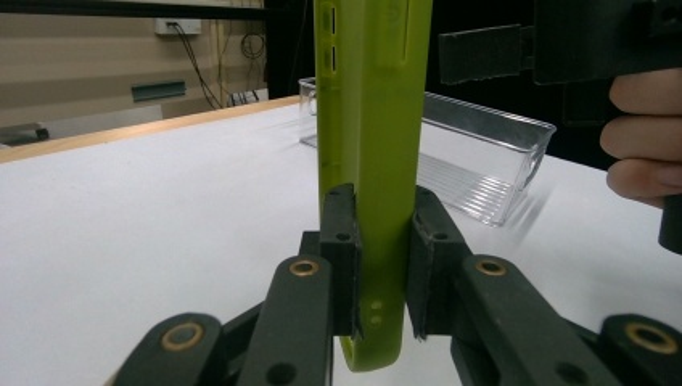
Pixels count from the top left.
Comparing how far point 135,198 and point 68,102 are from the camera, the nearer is point 135,198.
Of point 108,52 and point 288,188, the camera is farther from point 108,52.
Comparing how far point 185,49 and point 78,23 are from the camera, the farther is point 185,49.
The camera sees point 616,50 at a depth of 8 cm.
